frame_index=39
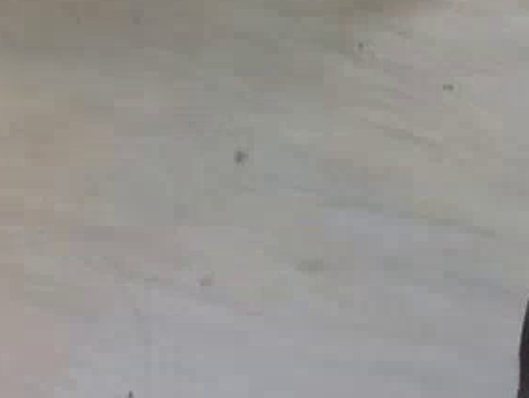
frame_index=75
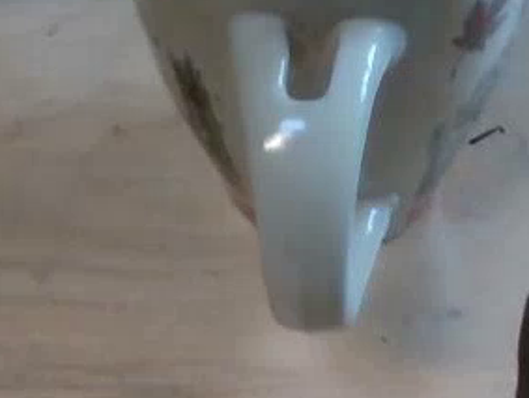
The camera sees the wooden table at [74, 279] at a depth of 0.262 m.
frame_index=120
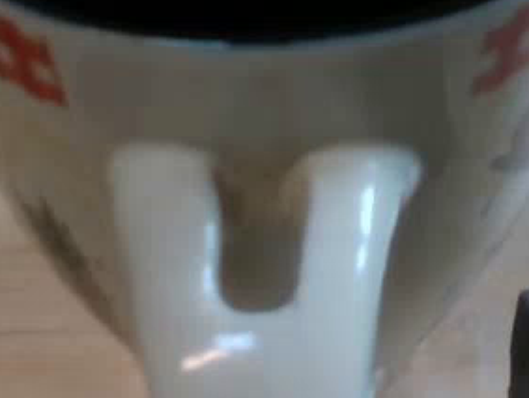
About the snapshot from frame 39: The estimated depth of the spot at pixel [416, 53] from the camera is 0.341 m.
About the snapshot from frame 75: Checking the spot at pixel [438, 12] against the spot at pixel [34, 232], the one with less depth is the spot at pixel [438, 12].
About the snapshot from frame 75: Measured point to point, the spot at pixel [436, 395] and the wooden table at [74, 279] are 0.086 m apart.
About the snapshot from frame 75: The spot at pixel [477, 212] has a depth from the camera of 0.267 m.
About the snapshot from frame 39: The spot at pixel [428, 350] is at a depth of 0.308 m.
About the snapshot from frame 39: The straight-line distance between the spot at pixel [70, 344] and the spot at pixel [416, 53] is 0.132 m.
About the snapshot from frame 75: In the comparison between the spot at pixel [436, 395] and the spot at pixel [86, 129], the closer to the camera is the spot at pixel [436, 395].
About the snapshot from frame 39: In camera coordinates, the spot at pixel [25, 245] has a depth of 0.323 m.
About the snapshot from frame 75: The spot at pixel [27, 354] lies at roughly 0.250 m from the camera.
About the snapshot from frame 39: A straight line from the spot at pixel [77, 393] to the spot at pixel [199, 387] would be 0.033 m long.
